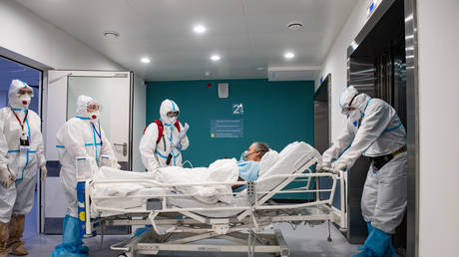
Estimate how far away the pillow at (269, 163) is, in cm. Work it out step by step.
Endpoints: (258, 173), (278, 153)
Physical span: about 22.6 cm
Span in pixels = sqrt((278 - 258)^2 + (173 - 153)^2) = 28 px
Focal length: about 320 px
Distance from the camera = focal length * physical span / span in pixels = 320 * 22.6 / 28 = 258.3 cm
